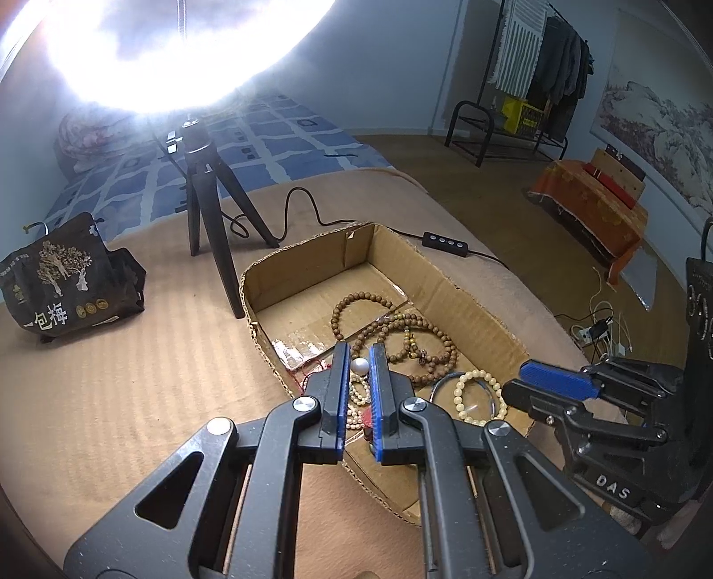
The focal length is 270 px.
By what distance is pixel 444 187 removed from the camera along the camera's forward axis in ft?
4.251

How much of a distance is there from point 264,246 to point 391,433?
0.333m

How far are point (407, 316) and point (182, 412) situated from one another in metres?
0.250

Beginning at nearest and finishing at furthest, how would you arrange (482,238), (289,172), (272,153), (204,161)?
(204,161)
(289,172)
(272,153)
(482,238)

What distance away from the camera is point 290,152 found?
23.97 inches

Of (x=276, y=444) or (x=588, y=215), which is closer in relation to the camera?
(x=276, y=444)

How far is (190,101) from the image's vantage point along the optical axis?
15.4 cm

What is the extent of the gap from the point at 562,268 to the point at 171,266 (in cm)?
133.9

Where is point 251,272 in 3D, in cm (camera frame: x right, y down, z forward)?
(-9.9, -0.8, 24.4)

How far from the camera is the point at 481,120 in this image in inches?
63.64

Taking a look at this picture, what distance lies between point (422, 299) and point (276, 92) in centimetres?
146.7

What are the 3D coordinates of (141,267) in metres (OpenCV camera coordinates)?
(-0.286, -0.017, 0.280)

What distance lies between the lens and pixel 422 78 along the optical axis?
4.910 feet

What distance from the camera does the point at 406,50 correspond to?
128.4 centimetres

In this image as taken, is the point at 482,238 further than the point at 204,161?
Yes

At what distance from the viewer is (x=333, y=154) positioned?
1.995 ft

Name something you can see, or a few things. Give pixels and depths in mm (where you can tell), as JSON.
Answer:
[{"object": "black tripod", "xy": [209, 214], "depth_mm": 231}, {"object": "bracelet", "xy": [479, 374]}, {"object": "dark snack bag", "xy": [58, 285]}, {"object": "white bead", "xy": [360, 365]}]

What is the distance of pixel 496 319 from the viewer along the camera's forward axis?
234 mm
